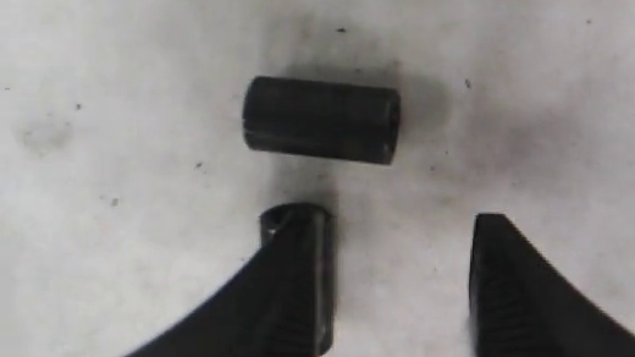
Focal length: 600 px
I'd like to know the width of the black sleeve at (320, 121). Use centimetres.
Measured across, the black sleeve at (320, 121) comes to 1.8 cm.
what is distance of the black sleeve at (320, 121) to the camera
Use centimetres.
From the viewpoint of this photo, the black sleeve at (320, 121) is 13.9 cm away.
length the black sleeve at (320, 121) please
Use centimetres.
In the real world, the longest dimension of the black sleeve at (320, 121) is about 3.6 cm.
